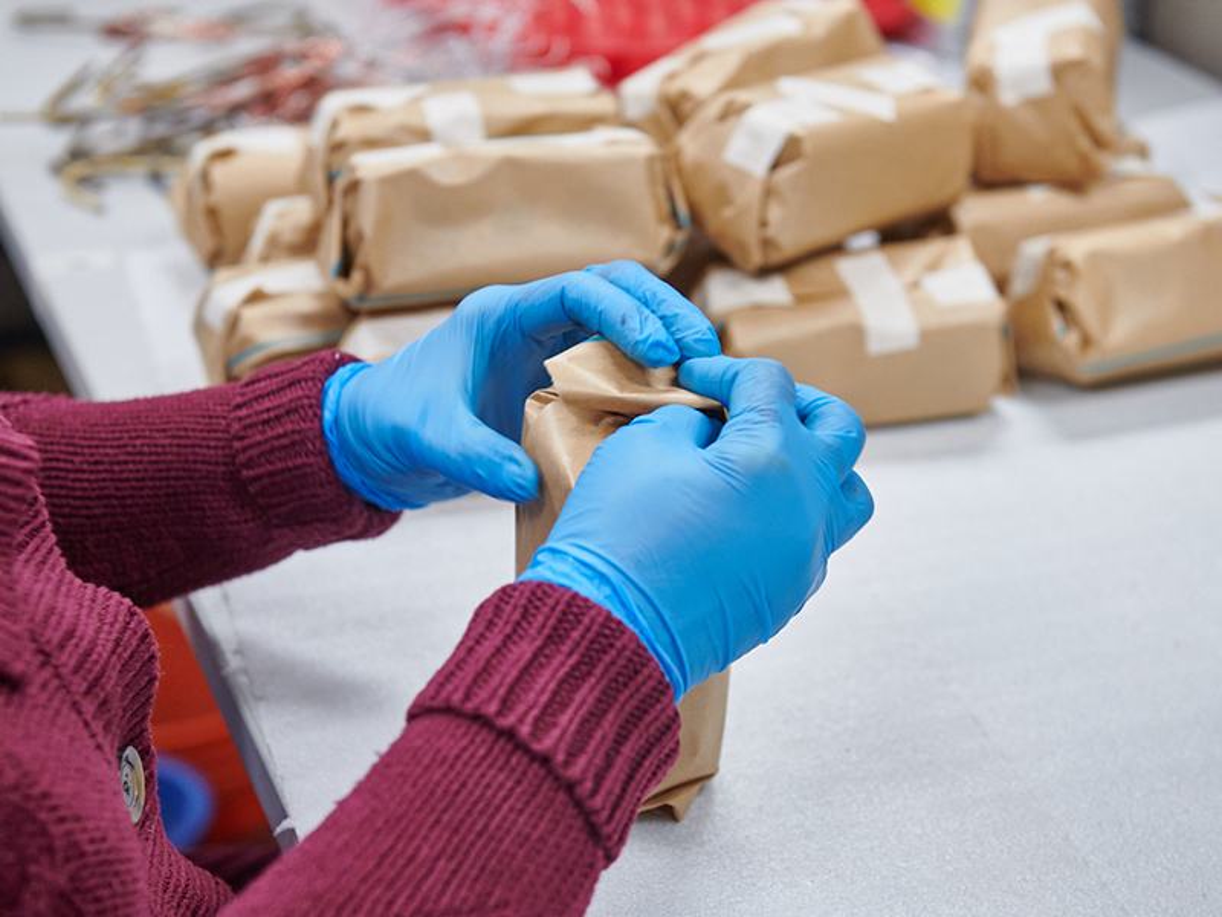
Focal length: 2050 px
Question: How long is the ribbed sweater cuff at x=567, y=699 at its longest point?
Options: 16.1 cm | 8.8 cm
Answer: 8.8 cm

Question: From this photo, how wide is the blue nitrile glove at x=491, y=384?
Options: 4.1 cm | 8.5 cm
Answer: 8.5 cm

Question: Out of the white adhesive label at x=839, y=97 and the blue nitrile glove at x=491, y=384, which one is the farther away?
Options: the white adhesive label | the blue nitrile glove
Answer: the white adhesive label

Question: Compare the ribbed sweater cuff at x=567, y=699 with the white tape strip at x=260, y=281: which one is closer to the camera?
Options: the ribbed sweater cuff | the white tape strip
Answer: the ribbed sweater cuff

